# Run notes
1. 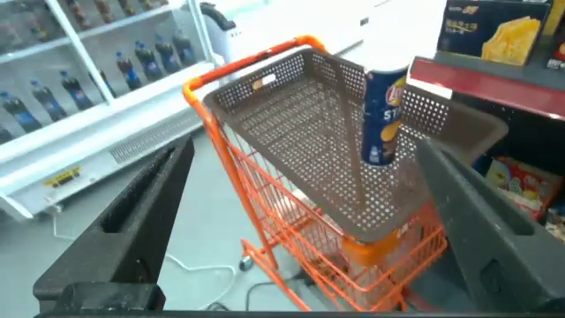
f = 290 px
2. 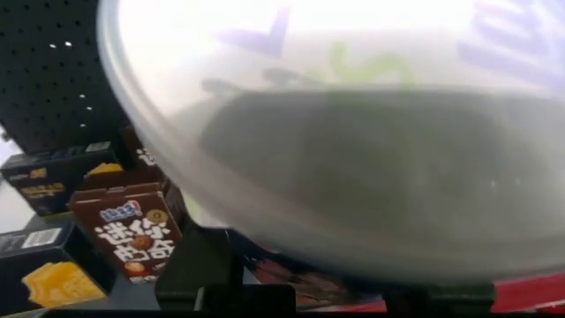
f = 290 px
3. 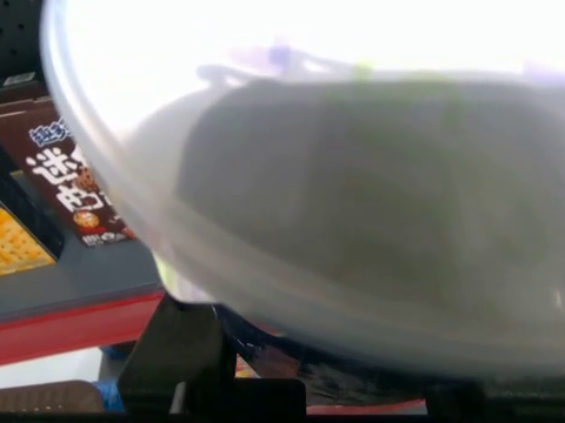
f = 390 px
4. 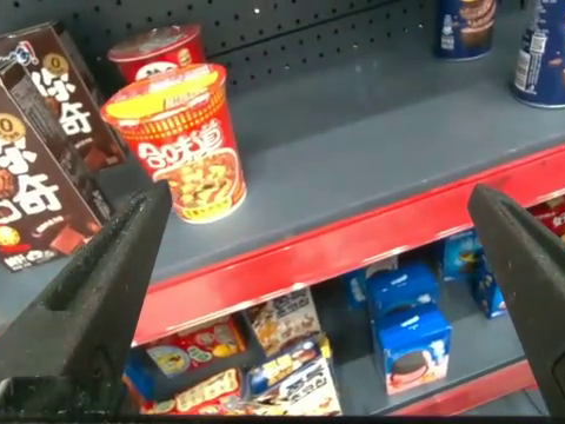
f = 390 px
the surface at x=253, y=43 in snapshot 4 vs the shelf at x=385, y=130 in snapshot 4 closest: The shelf at x=385, y=130 in snapshot 4
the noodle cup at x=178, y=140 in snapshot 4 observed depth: 0.262m
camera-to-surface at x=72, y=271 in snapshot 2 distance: 0.308m
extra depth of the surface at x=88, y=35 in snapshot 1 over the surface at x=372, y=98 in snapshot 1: 0.865m
